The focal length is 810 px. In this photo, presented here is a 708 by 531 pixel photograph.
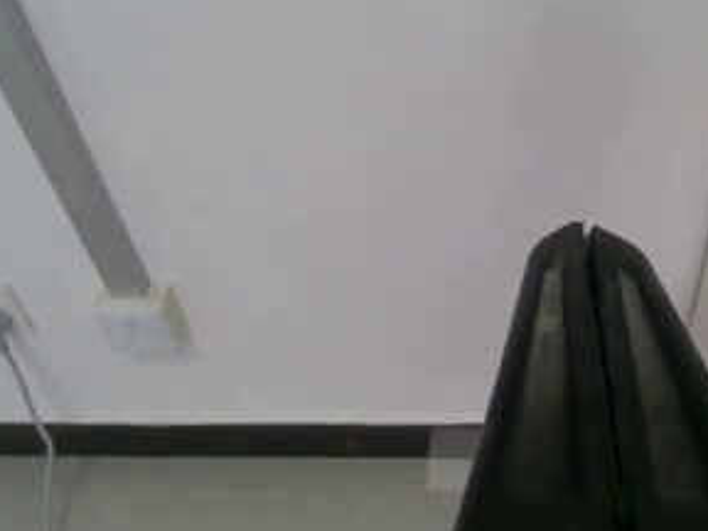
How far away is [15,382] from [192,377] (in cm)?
20.8

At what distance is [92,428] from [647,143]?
755 millimetres

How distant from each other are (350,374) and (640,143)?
17.00 inches

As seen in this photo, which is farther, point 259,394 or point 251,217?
point 259,394

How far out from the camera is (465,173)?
2.294 feet

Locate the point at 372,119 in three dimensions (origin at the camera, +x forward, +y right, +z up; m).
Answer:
(0.676, 0.016, 0.119)

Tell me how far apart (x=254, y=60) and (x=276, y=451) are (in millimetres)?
547

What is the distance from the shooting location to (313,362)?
0.917 m

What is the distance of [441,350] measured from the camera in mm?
875

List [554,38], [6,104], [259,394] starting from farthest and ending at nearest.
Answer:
[259,394]
[6,104]
[554,38]

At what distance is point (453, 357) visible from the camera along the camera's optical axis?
88.3 centimetres

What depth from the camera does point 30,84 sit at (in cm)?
69.1

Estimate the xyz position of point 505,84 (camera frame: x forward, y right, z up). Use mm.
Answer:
(630, 118, 142)

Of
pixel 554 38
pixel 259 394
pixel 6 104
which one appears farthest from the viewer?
pixel 259 394

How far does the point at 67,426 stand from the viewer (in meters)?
1.067

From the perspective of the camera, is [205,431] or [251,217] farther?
[205,431]

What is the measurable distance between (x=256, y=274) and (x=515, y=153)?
292mm

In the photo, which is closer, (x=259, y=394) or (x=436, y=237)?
(x=436, y=237)

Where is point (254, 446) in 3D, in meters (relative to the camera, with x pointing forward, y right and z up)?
(1.041, -0.119, -0.223)

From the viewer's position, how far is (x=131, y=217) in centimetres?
79.6

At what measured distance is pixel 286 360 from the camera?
3.026 ft

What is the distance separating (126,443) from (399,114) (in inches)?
24.22

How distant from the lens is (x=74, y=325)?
0.927 m
